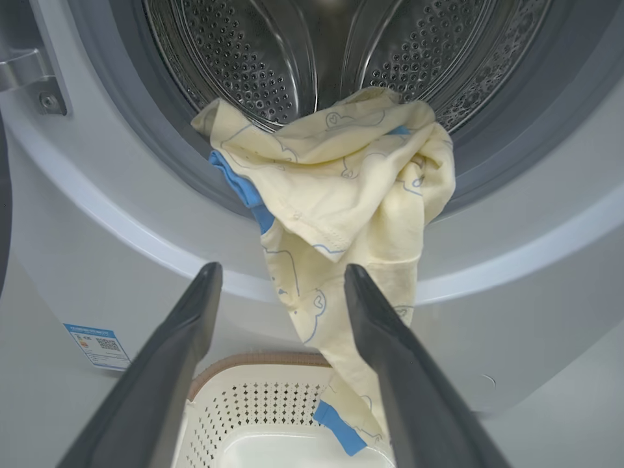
Query: How far does the camera sit from the drum seen at (x=231, y=59)?
Result: 48.6 cm
Query: Is the spot at pixel (x=343, y=148) less than 30 cm from the camera? Yes or no?
Result: Yes
Query: If I'm looking through this camera, how far away is the spot at pixel (x=493, y=28)?
Result: 46.4 cm
Query: Next, the distance between the drum seen at (x=231, y=59) and the cream garment seen at (x=348, y=188).
Result: 39.2 cm
Query: depth from camera for the cream garment seen at (x=348, y=188)
Result: 22.3 cm
Query: Compared with the spot at pixel (x=2, y=86), is the spot at pixel (x=263, y=383) farther from the camera? Yes or no?
Result: Yes
Query: Depth-wise, which is further back, the spot at pixel (x=78, y=73) or the spot at pixel (x=1, y=432)?
Result: The spot at pixel (x=1, y=432)
Query: depth of the spot at pixel (x=267, y=296)
Result: 29.2 cm
